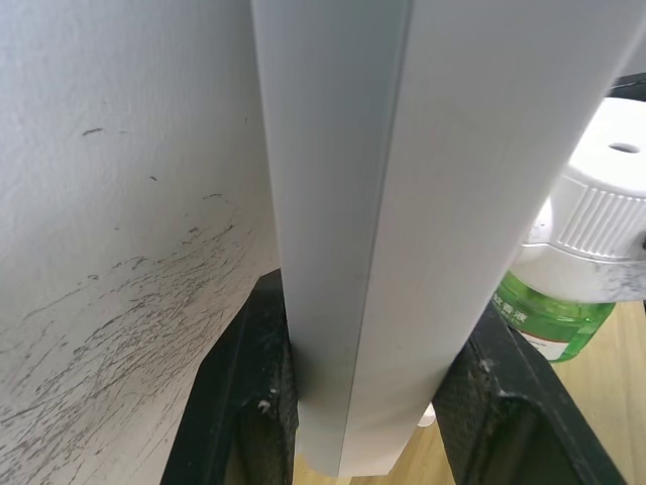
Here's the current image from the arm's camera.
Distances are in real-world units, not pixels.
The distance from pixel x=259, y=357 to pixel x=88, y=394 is 65 millimetres.
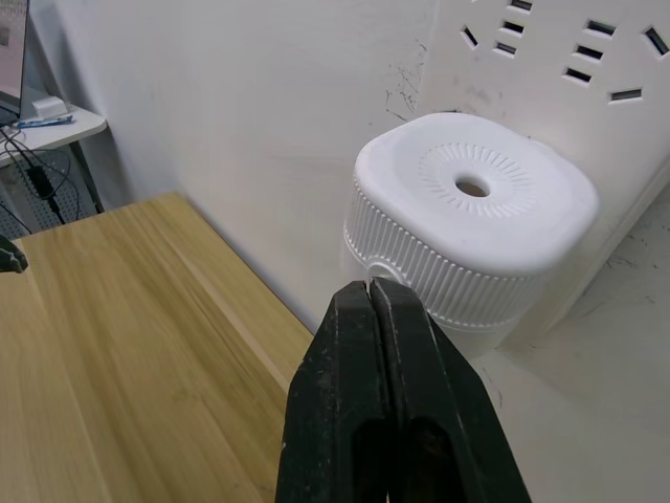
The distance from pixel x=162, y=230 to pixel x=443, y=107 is 502 millimetres.
